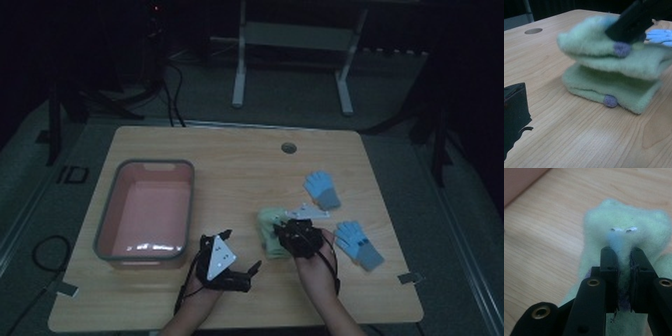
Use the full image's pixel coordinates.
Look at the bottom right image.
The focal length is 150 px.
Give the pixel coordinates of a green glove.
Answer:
(629, 227)

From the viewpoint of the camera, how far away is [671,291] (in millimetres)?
59

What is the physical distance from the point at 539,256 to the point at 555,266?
1.04 inches

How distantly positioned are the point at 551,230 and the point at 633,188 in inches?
5.79

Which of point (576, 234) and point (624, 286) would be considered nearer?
point (624, 286)

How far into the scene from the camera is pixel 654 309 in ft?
0.210

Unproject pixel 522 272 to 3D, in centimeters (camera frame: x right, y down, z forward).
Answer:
(-7.7, 2.5, 19.3)

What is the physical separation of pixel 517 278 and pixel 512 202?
5.37 inches

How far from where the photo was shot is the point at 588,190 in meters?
0.253

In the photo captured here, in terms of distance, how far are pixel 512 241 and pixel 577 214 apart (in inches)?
3.78

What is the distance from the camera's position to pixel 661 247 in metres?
0.121

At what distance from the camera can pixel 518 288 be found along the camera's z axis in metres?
0.183

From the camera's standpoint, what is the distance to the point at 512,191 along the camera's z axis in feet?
0.823

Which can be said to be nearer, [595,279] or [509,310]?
[595,279]

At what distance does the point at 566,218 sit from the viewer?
22.8 centimetres

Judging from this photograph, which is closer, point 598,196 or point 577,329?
point 577,329

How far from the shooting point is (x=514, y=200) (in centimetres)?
26.3

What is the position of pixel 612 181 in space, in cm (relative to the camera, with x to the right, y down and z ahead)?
(4.3, -12.1, 25.9)
